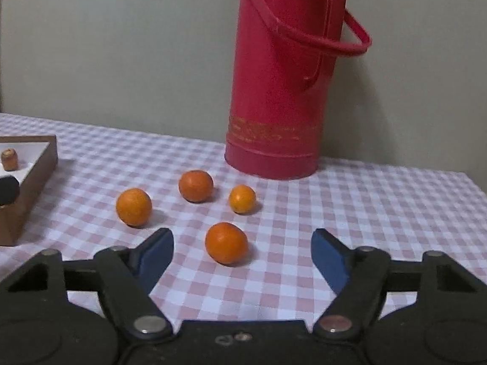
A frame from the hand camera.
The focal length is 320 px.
Q1. Picture the camera frozen in place: which way must the small orange citrus located at (132, 205) move to reach the horizontal centre of the image?
A1. Right.

Q2. Can you confirm whether the tangerine located at (196, 184) is wider than 7cm? Return a boolean.
A2. False

Q3. how far and which way, in camera directions (left/right, up/down, forward/back), is the small orange citrus located at (132, 205) from the tangerine located at (196, 184)? [centimeters] Roughly is fine.
A3. 6cm to the left / 2cm down / 6cm back.

